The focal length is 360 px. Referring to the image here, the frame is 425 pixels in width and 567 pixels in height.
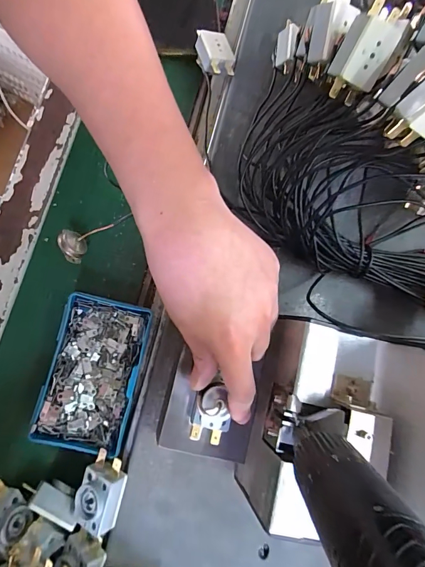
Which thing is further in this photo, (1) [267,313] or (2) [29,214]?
(2) [29,214]

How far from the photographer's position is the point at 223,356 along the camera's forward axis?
0.226 m

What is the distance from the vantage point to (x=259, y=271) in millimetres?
229

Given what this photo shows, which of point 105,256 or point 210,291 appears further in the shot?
point 105,256

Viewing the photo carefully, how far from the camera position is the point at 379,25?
210 millimetres

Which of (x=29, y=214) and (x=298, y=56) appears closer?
(x=298, y=56)

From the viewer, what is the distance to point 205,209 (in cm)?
20.9

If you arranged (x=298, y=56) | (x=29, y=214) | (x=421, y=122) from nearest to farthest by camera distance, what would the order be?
(x=421, y=122)
(x=298, y=56)
(x=29, y=214)

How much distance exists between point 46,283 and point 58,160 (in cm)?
11.3

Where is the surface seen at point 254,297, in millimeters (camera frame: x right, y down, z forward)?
(26, 7, 224)

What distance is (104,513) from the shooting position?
27.5 centimetres

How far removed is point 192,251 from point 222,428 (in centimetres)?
14.0

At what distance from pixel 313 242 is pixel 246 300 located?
0.342ft

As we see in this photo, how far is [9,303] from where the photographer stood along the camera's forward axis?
12.04 inches

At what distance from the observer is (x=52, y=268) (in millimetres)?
316

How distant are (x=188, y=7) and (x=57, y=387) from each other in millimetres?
411

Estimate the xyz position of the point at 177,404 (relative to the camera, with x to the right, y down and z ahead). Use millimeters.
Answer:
(-27, 88, 280)

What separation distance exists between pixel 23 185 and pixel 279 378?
271 mm

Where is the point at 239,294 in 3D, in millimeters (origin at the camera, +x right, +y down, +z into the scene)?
(16, 5, 217)

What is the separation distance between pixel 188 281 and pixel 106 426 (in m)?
0.167

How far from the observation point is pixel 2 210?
12.09 inches

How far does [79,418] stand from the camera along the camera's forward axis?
0.986 ft

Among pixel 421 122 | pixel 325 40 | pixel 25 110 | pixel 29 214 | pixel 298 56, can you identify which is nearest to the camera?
pixel 421 122
